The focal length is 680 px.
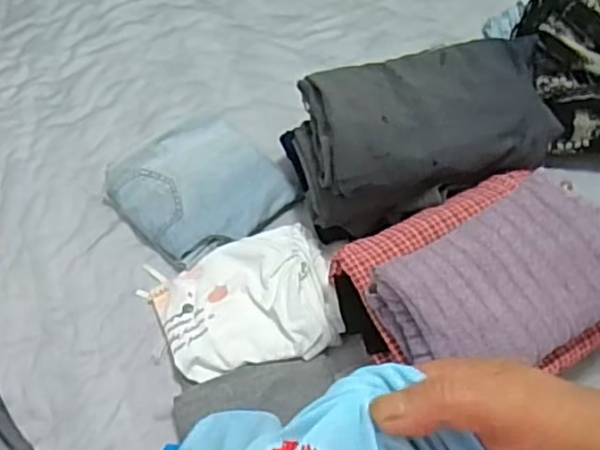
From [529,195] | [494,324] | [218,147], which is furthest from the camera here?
[218,147]

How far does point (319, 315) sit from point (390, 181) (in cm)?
16.8

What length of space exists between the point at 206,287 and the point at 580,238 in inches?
16.42

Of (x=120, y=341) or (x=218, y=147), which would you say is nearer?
(x=120, y=341)

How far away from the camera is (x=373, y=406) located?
26.7 centimetres

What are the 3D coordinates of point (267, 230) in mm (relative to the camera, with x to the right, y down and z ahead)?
(-40, 7, 835)

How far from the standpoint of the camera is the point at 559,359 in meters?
0.688

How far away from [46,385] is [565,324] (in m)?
0.571

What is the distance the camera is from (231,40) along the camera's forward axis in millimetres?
1047

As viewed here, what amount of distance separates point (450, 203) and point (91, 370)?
17.84 inches

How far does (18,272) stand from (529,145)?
25.18 inches

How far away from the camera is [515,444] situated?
26.3 centimetres

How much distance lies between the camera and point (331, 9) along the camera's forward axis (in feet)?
3.501

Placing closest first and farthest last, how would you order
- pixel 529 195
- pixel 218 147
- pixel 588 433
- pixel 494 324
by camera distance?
pixel 588 433, pixel 494 324, pixel 529 195, pixel 218 147

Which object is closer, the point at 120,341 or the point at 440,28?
the point at 120,341

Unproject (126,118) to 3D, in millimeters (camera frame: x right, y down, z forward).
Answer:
(-247, -152, 974)

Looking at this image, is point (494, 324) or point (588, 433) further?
point (494, 324)

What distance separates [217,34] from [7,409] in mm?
611

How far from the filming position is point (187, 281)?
0.824 meters

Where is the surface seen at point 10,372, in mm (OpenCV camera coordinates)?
(-336, 171, 797)

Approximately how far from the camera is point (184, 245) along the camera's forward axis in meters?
0.835

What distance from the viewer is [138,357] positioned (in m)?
0.793

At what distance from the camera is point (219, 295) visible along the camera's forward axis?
31.55 inches
